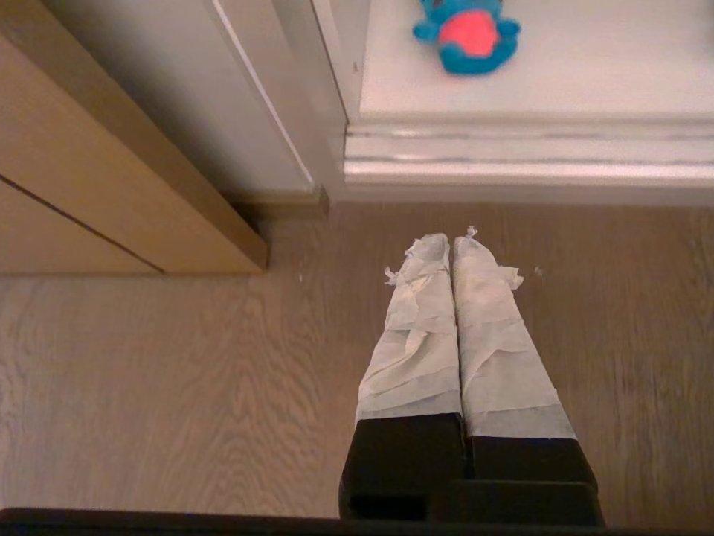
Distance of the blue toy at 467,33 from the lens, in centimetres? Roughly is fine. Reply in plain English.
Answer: The camera sees the blue toy at 467,33 at a depth of 66 centimetres.
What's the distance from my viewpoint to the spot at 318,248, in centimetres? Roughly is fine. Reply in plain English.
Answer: The distance from the camera to the spot at 318,248 is 75 centimetres.
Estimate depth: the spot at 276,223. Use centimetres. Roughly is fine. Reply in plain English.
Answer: From where the picture was taken, the spot at 276,223 is about 77 centimetres away.
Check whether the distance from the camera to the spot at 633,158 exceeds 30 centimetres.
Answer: Yep.
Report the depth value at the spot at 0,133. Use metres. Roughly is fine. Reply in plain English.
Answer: From where the picture was taken, the spot at 0,133 is about 0.42 metres away.
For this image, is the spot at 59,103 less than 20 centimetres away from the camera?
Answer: Nope.
